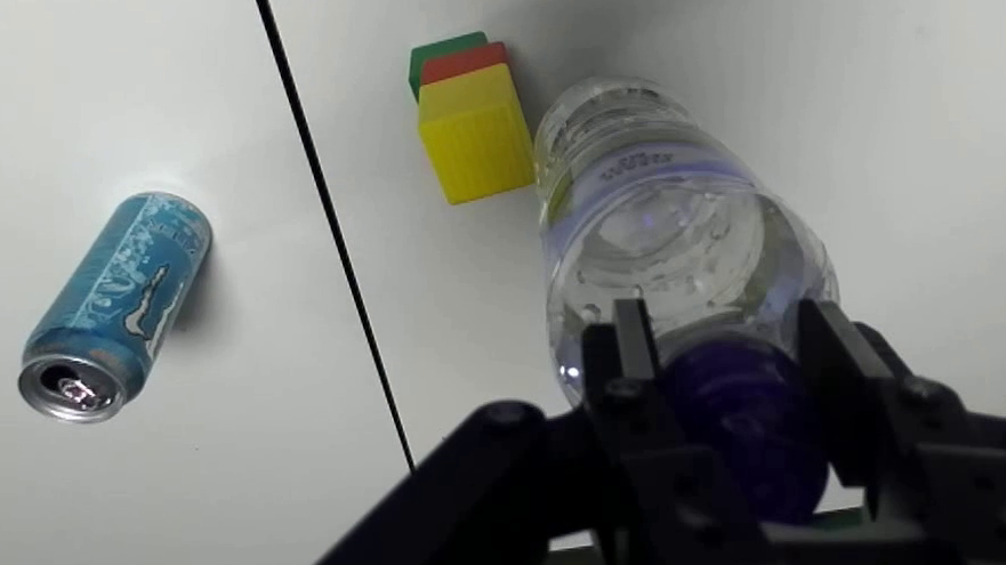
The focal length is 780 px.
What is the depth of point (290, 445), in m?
0.727
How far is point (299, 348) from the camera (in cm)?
65.8
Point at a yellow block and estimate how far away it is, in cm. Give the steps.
Position in the image: (476, 137)
Edge pixels: (458, 77), (490, 193)
Size in pixels = sqrt((490 - 458)**2 + (193 - 77)**2) = 120 px
Actual size ~ 6.4 cm
Distance from the camera = focal length * actual size / size in pixels = 780 * 6.4 / 120 = 41.6 cm
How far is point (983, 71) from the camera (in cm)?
57.2
